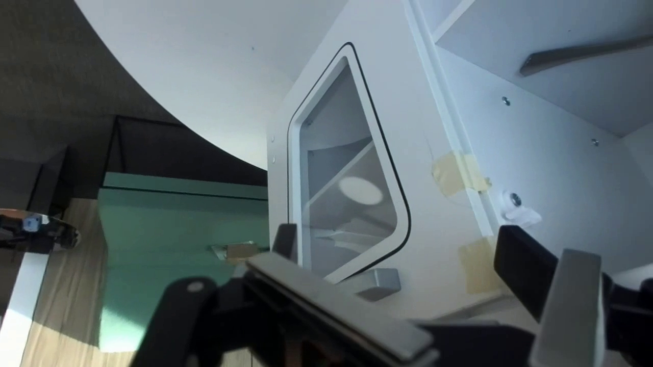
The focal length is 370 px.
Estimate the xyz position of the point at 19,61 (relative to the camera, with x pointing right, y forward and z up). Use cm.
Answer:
(-106.9, 129.5, 42.8)

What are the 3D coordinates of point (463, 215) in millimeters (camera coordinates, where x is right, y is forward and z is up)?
(70, 195, -16)

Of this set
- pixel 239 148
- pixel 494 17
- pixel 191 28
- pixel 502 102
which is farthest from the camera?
pixel 239 148

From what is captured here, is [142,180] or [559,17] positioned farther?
[142,180]

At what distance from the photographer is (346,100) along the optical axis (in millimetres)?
378

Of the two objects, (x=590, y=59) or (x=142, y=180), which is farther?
(x=142, y=180)

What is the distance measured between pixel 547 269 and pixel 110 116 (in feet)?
5.811

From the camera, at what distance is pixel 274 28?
0.438m

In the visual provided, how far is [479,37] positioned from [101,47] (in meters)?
1.389

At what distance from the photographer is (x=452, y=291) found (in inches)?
7.56

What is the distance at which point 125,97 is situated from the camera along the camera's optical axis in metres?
1.480

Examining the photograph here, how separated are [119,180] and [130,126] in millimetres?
321

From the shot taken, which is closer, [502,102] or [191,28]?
[502,102]

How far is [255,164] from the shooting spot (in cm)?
67.1

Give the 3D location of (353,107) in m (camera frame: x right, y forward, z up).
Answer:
(0.025, 0.384, 0.080)

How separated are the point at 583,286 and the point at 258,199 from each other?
156.3 cm

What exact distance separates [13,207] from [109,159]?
0.518m

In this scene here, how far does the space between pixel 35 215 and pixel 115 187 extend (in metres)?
0.451

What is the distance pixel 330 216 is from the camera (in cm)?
39.0

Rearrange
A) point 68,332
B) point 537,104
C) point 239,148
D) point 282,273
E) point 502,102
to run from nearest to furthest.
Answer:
point 282,273
point 502,102
point 537,104
point 239,148
point 68,332

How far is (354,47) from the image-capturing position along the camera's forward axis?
328mm

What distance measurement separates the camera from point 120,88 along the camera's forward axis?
143.6 cm

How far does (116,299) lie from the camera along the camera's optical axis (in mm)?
1690
